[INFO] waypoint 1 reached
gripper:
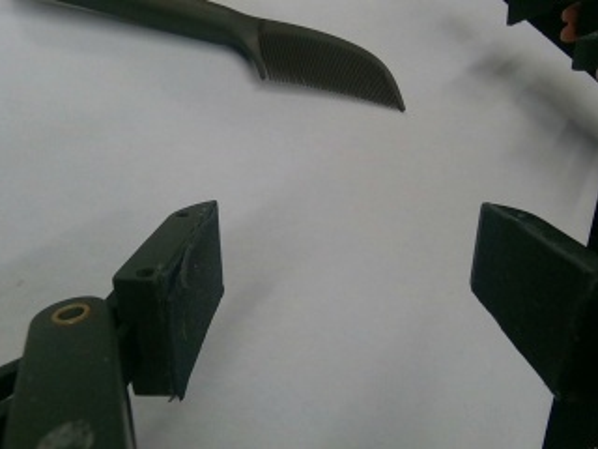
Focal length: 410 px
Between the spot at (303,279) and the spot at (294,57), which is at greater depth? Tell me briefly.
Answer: That's the spot at (294,57).
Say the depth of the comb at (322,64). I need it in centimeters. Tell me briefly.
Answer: Roughly 24.6 cm.
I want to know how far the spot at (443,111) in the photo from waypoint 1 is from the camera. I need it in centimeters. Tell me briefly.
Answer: Its depth is about 29.3 cm.
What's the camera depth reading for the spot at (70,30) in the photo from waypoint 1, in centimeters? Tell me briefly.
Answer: I'd estimate 18.6 cm.
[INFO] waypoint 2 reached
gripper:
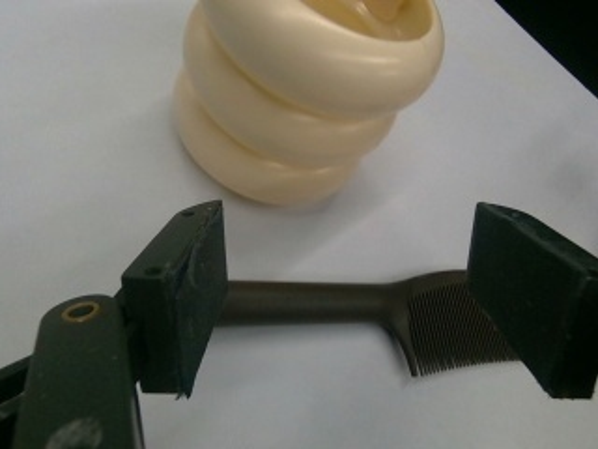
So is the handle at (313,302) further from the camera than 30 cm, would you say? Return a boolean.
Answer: False
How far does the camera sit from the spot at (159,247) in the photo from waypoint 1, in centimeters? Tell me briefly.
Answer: I'd say 7.8 cm.
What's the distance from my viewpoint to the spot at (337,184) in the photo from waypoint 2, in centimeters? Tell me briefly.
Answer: 20.4 cm from the camera.
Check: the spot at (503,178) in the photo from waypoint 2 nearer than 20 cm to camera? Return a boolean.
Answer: False
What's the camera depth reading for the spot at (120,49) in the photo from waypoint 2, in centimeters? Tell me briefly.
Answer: Around 22.4 cm.
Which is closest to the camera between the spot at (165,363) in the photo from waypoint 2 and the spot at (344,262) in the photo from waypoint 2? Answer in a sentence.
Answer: I'd say the spot at (165,363) in the photo from waypoint 2.
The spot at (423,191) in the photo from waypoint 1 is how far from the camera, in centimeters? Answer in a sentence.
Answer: The spot at (423,191) in the photo from waypoint 1 sits about 23.4 cm away.
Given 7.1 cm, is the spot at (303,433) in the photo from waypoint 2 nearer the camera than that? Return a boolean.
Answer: False
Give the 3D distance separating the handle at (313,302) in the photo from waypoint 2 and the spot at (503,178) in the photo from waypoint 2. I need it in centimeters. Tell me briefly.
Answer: I'd say 20.6 cm.
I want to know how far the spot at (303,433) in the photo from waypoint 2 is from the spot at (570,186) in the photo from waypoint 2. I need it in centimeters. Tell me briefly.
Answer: Best guess: 30.5 cm.
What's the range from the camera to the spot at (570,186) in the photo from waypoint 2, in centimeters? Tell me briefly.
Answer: I'd estimate 33.3 cm.
